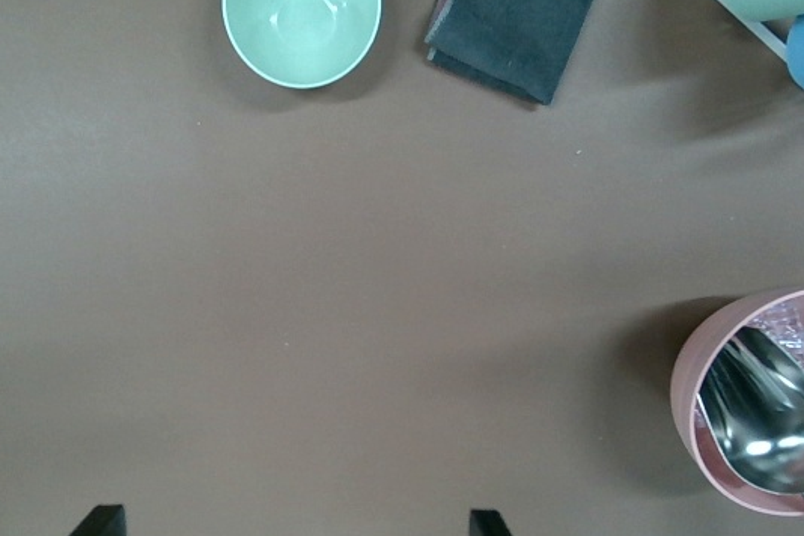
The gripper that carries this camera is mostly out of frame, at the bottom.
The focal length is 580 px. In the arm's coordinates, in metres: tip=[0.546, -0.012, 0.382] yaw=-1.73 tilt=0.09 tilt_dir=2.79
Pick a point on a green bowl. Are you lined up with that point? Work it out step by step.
Green bowl: at (301, 6)
Going straight down, the gripper lands at: (331, 292)
Offset right in the image ≈ -0.023 m
Offset up in the image ≈ 0.241 m
Image right, in the arm's axes = (cos(yaw), sin(yaw)) = (cos(-1.73), sin(-1.73)) = (-0.159, -0.987)
Image up, in the arm's axes = (-sin(yaw), cos(yaw)) = (0.987, -0.159)
Move = offset right × image right + offset up × image up = -0.023 × (-0.159, -0.987) + 0.241 × (0.987, -0.159) = (0.242, -0.016) m
Target = tip + move = (0.546, -0.012) + (0.242, -0.016) = (0.788, -0.028) m
Length of the move = √(0.242² + (-0.016)²) = 0.243 m
Lined up (within 0.02 m)? 0.243 ≥ 0.02, so no
